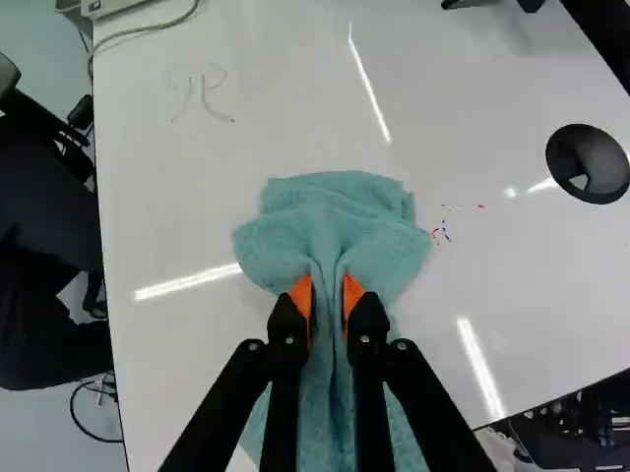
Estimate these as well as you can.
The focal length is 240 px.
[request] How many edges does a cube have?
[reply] 12 edges
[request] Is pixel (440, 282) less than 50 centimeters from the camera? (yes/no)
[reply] yes
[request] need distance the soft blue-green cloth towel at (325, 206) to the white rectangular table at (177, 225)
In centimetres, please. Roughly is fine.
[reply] about 15 centimeters
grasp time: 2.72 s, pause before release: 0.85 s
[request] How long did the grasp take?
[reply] 2.72 s
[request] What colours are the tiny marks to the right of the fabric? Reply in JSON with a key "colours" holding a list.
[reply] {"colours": ["red", "blue"]}
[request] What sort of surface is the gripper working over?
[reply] A glossy white tabletop
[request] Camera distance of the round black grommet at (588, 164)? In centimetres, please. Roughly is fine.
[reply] about 23 centimeters
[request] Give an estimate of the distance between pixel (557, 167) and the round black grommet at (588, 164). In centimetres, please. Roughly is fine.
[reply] about 3 centimeters
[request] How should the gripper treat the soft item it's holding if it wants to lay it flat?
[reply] Lift it gently and spread it out
